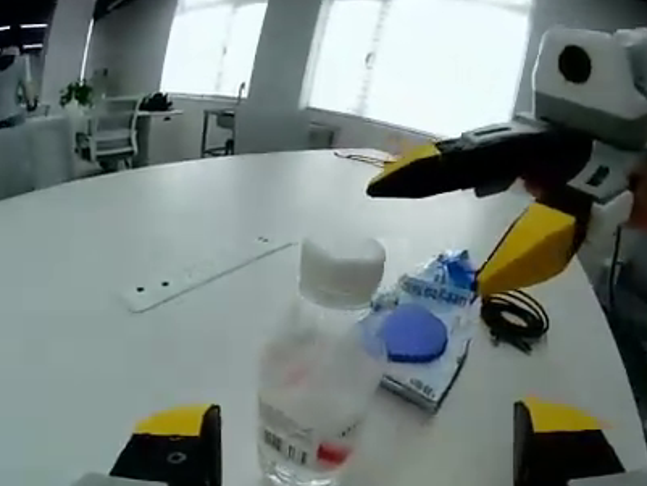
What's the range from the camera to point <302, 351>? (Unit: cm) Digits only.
12.8
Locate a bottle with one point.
<313, 388>
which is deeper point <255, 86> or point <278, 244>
point <255, 86>
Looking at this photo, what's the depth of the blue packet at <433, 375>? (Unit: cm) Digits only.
29.9
